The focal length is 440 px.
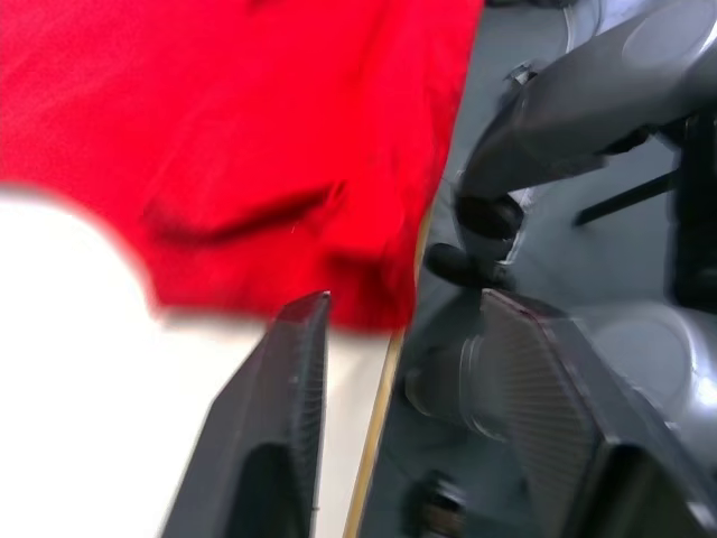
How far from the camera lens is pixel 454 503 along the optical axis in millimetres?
739

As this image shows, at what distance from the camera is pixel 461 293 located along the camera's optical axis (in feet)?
2.78

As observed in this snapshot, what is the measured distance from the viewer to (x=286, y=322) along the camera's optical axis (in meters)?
0.08

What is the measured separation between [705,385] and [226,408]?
0.27 meters

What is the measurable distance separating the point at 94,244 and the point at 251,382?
10.6 cm

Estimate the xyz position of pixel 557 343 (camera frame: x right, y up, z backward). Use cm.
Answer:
(3.2, -1.2, -7.1)

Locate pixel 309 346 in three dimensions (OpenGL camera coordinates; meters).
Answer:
(-0.008, -0.013, -0.073)

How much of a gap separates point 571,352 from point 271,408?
0.155ft

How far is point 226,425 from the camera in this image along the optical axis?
2.46 inches

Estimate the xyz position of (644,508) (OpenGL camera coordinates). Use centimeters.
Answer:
(3.7, -3.1, -5.6)

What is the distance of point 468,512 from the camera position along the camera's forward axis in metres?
0.75

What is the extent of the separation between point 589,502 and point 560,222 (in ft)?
2.94

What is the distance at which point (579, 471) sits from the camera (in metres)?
0.06

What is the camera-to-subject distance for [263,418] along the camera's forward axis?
0.203 ft

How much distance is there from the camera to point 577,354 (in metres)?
0.07

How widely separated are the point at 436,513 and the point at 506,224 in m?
0.51

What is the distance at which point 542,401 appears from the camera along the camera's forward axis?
7.1 centimetres
